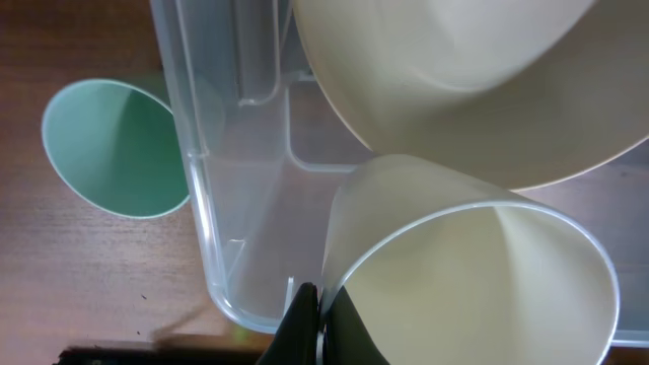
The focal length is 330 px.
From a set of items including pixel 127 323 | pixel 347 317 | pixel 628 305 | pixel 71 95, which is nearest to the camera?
pixel 347 317

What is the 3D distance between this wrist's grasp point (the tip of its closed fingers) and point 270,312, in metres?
0.069

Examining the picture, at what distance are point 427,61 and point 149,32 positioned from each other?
17.8cm

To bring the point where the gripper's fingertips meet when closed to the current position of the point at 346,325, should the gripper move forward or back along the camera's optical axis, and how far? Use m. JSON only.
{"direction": "back", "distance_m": 0.028}

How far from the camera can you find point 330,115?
0.235m

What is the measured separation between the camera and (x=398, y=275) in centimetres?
15.3

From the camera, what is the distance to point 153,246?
11.89 inches

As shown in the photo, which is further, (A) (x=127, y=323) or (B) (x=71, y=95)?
(A) (x=127, y=323)

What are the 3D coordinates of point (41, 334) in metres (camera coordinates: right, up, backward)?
(-0.324, -0.172, -0.371)

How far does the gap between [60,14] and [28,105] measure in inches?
3.01

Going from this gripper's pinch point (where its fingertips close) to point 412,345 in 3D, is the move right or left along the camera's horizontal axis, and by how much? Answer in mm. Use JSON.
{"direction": "right", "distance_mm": 36}

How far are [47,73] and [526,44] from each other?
0.313m

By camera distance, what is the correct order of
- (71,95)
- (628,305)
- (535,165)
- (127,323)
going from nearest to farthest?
(71,95)
(535,165)
(628,305)
(127,323)

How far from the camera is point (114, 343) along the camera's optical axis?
0.375m

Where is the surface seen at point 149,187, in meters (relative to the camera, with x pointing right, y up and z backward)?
(-0.105, -0.002, -0.195)

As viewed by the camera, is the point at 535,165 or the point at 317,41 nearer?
the point at 317,41

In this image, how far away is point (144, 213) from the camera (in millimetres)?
182

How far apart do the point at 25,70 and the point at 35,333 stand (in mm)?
311

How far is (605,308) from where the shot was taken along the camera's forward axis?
104 mm

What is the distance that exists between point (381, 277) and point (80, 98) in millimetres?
169

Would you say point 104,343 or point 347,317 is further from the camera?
point 104,343

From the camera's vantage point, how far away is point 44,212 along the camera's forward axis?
0.287m

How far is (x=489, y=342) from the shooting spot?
12.6 centimetres

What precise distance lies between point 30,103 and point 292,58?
19.7cm

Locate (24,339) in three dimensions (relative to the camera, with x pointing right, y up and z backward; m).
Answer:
(-0.347, -0.180, -0.376)

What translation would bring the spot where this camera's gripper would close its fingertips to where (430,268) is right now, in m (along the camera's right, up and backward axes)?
(0.050, -0.006, -0.058)

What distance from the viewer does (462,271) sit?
14.7 centimetres
